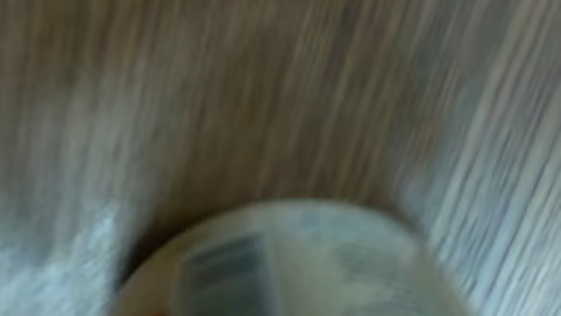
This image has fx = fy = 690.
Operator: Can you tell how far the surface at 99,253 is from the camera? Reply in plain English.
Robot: Looking through the camera, the surface at 99,253 is about 12.2 centimetres away.
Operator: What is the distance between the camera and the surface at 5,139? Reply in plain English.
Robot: The surface at 5,139 has a depth from the camera of 11.2 centimetres.
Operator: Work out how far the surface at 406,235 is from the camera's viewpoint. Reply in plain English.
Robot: The photo places the surface at 406,235 at a depth of 12.1 centimetres.
